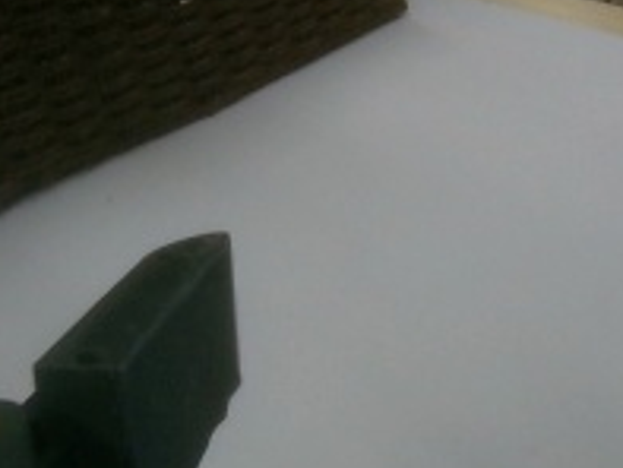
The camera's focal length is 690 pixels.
The photo places the point at (352,42) at a depth of 481 millimetres.
In the real scene, the point at (441,238) and the point at (289,441) are separated by 117 millimetres, point to point.
As far as I can tell, the point at (526,131) is 364 millimetres from the camera.
The camera is separated from the point at (52,213) by 363 millimetres.
The depth of the point at (156,279) is 89 millimetres.
The point at (289,441) sits 235 millimetres from the camera.
The point at (447,295) sits 276 millimetres from the camera.
